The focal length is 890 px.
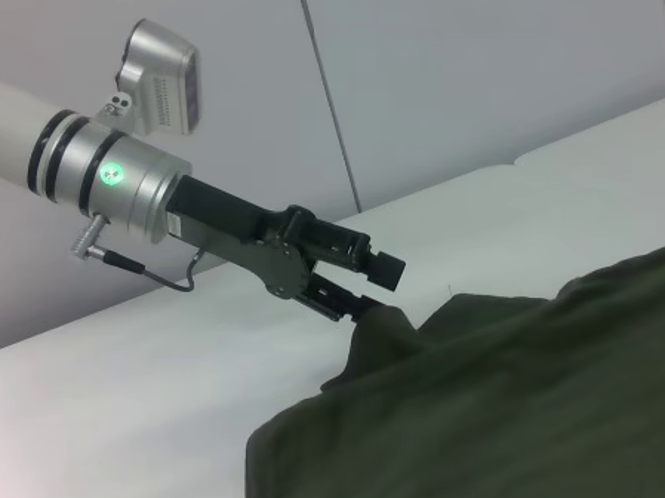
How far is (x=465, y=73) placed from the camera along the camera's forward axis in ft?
3.205

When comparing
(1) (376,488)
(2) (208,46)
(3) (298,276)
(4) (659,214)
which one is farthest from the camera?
(2) (208,46)

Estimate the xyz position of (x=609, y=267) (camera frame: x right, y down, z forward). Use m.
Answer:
(0.208, 0.014, 0.671)

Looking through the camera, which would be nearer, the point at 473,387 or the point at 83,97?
the point at 473,387

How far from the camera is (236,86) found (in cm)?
89.8

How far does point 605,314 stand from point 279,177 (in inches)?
16.86

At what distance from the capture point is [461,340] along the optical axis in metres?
0.623

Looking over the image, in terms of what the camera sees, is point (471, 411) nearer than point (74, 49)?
Yes

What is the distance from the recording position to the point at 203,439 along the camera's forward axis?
61.5 cm

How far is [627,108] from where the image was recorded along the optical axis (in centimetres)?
106.2

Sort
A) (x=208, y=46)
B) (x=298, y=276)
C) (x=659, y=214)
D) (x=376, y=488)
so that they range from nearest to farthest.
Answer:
1. (x=376, y=488)
2. (x=298, y=276)
3. (x=659, y=214)
4. (x=208, y=46)

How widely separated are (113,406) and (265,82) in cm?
37.2

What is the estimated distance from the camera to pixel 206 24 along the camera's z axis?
2.852 feet

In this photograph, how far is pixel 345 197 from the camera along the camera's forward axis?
3.196 feet

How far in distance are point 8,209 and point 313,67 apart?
32.8 centimetres

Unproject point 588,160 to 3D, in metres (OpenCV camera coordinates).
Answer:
(0.265, -0.091, 0.921)

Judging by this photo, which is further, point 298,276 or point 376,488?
point 298,276

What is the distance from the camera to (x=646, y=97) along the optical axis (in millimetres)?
1067

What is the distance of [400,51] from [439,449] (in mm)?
531

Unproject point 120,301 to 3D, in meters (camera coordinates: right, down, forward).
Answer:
(-0.216, 0.054, 0.926)

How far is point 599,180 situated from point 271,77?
1.113 feet

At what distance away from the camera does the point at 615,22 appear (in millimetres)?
1018

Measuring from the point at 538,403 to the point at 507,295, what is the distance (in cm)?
16.1
